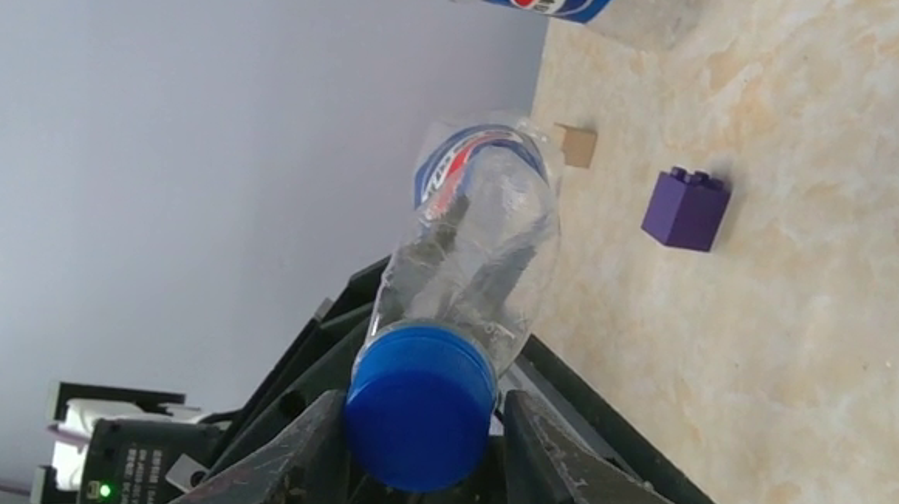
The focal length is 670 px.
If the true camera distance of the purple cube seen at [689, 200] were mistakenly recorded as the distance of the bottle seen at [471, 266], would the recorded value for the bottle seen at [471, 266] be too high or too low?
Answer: too high
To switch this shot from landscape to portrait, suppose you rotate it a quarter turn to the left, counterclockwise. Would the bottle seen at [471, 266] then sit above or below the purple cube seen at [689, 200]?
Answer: below
